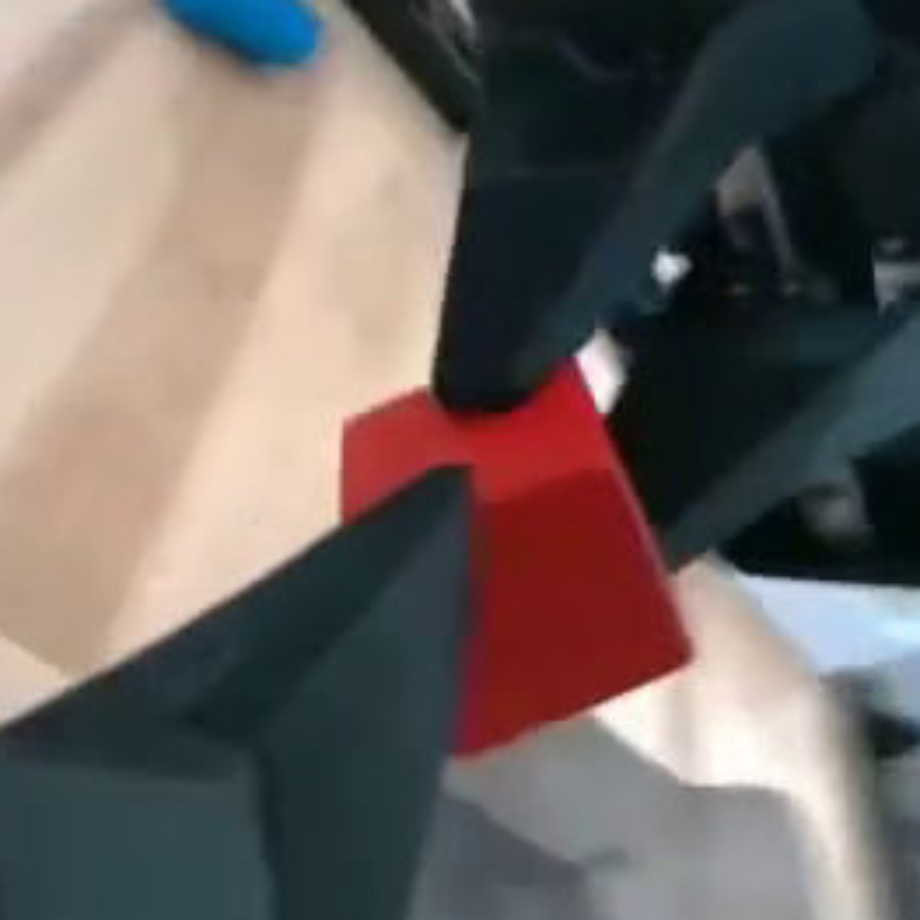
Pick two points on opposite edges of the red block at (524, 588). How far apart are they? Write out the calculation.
Physical size ≈ 3.5 cm
Opposite edges: (449, 409), (577, 712)
Size in pixels = √((577 - 449)² + (712 - 409)²) = 329 px
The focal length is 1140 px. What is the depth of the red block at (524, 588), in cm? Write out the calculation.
Distance = focal length × physical size / size in pixels = 1140 × 3.5 / 329 = 12.1 cm
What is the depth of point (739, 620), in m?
0.652
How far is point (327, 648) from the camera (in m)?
0.068
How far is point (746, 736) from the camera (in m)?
0.585
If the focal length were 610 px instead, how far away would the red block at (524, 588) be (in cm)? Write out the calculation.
Distance = focal length × physical size / size in pixels = 610 × 3.5 / 329 = 6.5 cm
